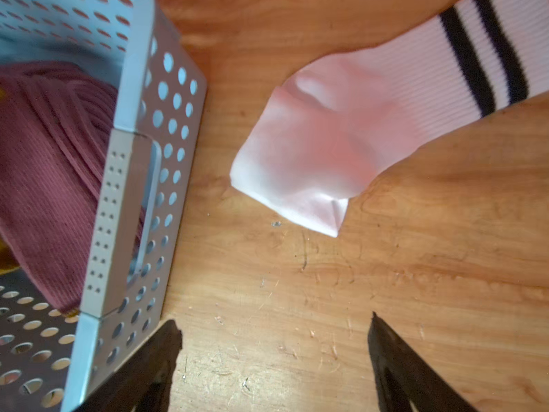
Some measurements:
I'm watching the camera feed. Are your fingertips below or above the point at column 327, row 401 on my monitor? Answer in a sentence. In the frame, the fingertips are above the point at column 327, row 401.
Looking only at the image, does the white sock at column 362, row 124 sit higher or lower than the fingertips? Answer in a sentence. The white sock at column 362, row 124 is higher in the image.
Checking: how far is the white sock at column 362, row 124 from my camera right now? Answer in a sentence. The depth at the white sock at column 362, row 124 is 15.3 centimeters.
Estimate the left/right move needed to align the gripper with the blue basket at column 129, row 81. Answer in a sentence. To line the gripper up with the blue basket at column 129, row 81, it needs to move 6.4 centimeters to the left.
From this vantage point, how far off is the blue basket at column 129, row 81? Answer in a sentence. Relative to the camera, the blue basket at column 129, row 81 sits at a depth of 10.1 centimeters.
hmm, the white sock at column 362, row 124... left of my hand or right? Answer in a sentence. To line up with the white sock at column 362, row 124, the gripper must shift right.
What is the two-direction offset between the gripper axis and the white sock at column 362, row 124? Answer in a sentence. To line the gripper up with the white sock at column 362, row 124 in its own frame, it should move 5.7 centimeters to the right and 6.1 centimeters up.
